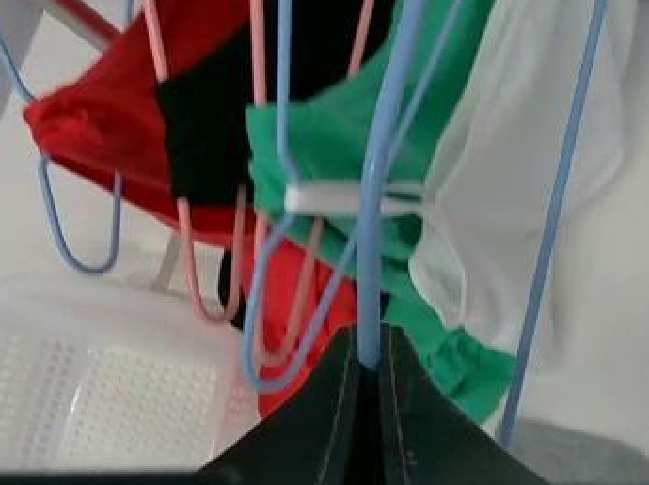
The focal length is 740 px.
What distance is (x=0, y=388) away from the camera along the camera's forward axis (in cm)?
65.3

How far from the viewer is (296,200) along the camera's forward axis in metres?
0.26

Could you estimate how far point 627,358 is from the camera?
50.6cm

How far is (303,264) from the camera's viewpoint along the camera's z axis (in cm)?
32.4

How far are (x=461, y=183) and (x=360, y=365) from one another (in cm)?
24.4

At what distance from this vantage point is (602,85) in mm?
459

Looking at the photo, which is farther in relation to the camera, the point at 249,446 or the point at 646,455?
the point at 646,455

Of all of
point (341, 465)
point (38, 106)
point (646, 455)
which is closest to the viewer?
point (341, 465)

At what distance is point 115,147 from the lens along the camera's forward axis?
0.35 meters

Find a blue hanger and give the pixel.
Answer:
(369,264)

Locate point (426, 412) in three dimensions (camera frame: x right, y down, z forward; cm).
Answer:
(1.3, 2.2, 9.6)

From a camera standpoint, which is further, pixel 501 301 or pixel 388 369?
pixel 501 301

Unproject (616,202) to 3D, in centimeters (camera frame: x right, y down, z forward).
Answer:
(22.1, -3.1, 54.1)

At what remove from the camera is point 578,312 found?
53.0 centimetres

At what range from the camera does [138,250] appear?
2.374 feet

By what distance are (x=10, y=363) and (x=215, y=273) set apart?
0.633 ft

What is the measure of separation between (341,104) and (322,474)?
25.0cm

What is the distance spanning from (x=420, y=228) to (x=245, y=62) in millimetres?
122
